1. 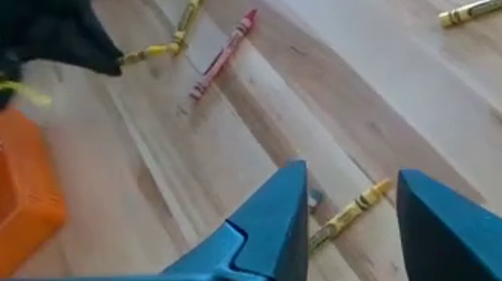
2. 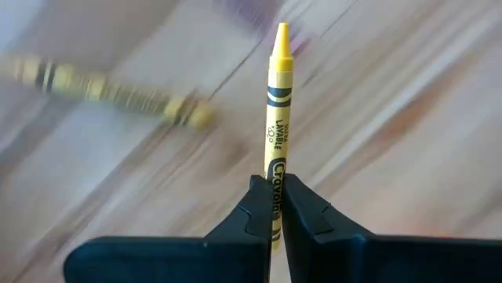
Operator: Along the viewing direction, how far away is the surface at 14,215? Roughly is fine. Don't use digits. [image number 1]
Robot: sixteen inches
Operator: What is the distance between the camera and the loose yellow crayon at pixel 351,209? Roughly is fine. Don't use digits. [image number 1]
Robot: twelve inches
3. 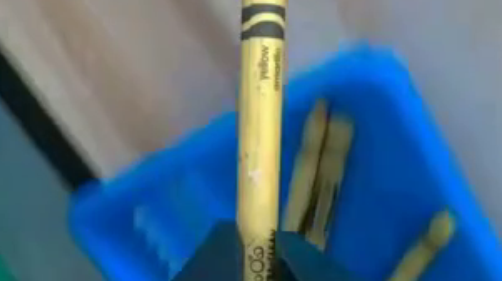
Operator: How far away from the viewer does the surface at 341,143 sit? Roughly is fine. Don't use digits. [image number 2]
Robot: six inches
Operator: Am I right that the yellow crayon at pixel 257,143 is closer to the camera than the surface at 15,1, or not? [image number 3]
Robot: yep
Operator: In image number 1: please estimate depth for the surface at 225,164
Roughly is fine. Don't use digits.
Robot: fifteen inches
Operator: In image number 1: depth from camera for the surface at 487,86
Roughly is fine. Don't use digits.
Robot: eleven inches
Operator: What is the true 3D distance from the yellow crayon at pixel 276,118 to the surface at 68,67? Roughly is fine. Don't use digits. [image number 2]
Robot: four inches
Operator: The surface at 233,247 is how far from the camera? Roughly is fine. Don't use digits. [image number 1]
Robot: three inches
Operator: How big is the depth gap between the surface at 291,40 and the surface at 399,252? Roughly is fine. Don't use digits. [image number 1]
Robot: four inches
